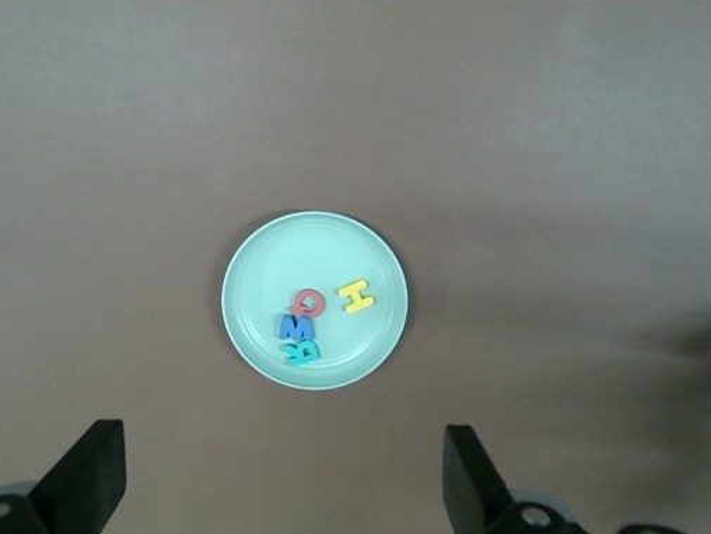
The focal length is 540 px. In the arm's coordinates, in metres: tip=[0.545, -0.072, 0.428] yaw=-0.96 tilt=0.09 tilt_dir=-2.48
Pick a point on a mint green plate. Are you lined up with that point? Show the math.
Mint green plate: at (319, 251)
Where the gripper would land: (308, 235)
Gap right in the picture ≈ 0.012 m
Gap up in the picture ≈ -0.017 m
Picture right, in the arm's axes = (cos(yaw), sin(yaw)) = (cos(-0.96), sin(-0.96)) = (0.574, -0.819)
Picture up, in the arm's axes = (-sin(yaw), cos(yaw)) = (0.819, 0.574)
Move = gap right × picture right + gap up × picture up = 0.012 × (0.574, -0.819) + (-0.017) × (0.819, 0.574) = (-0.007, -0.020) m
Target = tip + move = (0.545, -0.072) + (-0.007, -0.020) = (0.538, -0.092) m
Length of the move = √((-0.007)² + (-0.020)²) = 0.021 m
Lined up (within 0.02 m)? 0.021 ≥ 0.02, so no
